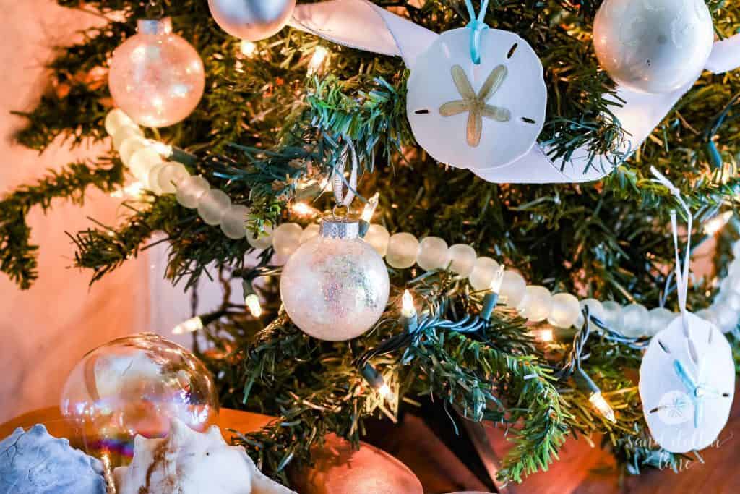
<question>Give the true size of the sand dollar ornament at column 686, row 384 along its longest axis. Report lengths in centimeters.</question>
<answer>about 7.5 cm</answer>
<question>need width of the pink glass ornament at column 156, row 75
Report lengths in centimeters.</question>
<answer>about 5.9 cm</answer>
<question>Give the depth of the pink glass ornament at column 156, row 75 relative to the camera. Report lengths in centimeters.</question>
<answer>about 69.8 cm</answer>
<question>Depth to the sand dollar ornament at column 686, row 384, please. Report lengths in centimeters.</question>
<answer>about 62.0 cm</answer>
